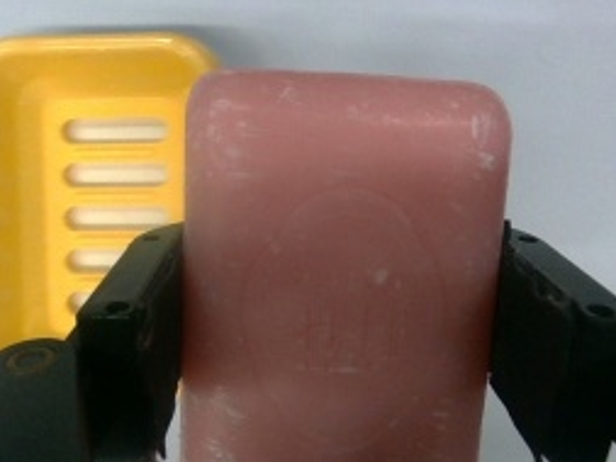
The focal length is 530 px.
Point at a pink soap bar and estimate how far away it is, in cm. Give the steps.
Position in the image: (342, 234)
Edges: (187, 291), (493, 306)
Apparent span = √((493 - 187)² + (306 - 291)²) = 306 px
True span ≈ 5.0 cm
Depth = focal length × true span / apparent span = 530 × 5.0 / 306 = 8.7 cm
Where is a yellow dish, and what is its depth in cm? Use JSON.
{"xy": [74, 98], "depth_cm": 20.6}
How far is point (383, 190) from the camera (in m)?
0.080
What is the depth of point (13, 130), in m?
0.201
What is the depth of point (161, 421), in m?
0.077
